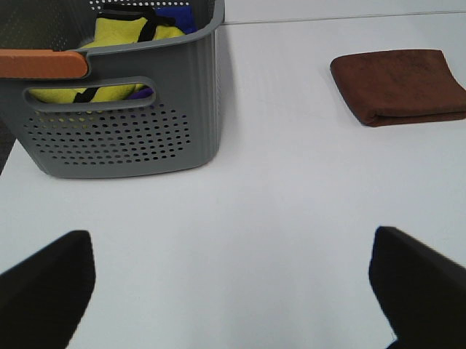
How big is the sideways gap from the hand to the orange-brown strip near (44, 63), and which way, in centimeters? 14.6 cm left
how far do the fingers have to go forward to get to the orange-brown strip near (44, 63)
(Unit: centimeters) 19.6 cm
